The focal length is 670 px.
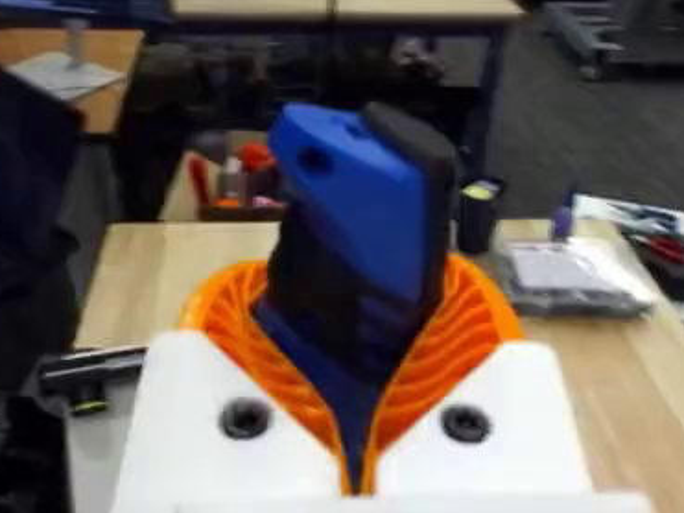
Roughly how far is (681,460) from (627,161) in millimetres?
2561

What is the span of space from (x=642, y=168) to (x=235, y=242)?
247.9 centimetres

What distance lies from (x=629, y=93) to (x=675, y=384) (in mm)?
3331

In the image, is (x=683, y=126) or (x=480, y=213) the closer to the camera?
(x=480, y=213)

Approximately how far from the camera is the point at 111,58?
1672 mm

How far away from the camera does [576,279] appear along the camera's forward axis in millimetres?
972

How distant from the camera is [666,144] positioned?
3211 mm

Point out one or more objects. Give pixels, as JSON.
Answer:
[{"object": "screwdriver", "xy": [364, 218]}]

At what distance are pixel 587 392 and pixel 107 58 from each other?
4.549 feet

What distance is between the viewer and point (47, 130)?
3.127 feet

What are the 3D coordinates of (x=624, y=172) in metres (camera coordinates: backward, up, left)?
(-2.940, 0.366, -1.225)

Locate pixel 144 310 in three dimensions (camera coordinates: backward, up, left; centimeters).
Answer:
(-89.4, -7.2, 26.2)

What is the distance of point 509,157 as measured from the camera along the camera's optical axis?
2.987 m

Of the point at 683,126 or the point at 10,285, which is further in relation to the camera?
the point at 683,126

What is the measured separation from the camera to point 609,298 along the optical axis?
94.7 cm

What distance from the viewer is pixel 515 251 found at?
1.023 metres

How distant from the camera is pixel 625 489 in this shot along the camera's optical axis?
0.711m
